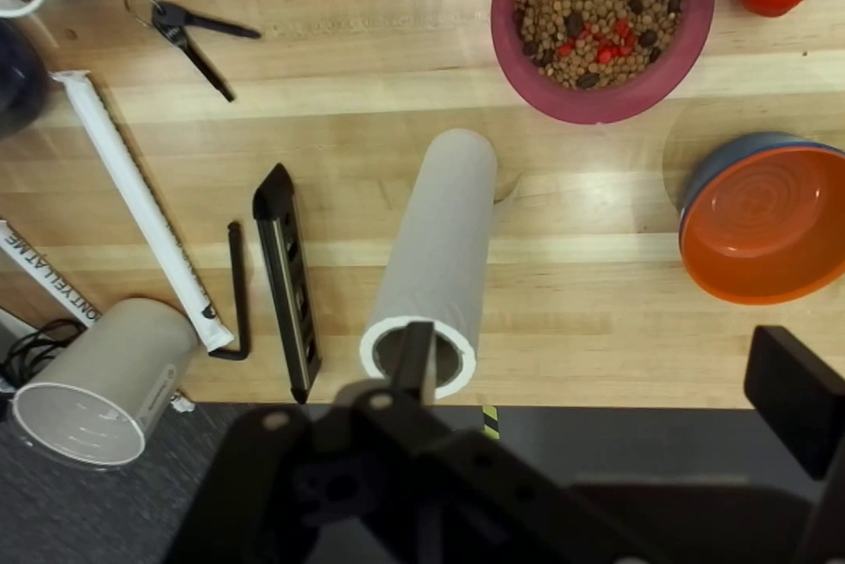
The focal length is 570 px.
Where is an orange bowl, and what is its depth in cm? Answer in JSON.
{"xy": [777, 228], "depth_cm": 41.6}
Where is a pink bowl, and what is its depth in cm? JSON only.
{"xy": [589, 106], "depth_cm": 35.5}
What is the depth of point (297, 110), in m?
0.405
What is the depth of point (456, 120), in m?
0.401
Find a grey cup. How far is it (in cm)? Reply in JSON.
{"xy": [105, 384], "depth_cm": 44.2}
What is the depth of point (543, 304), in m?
0.493
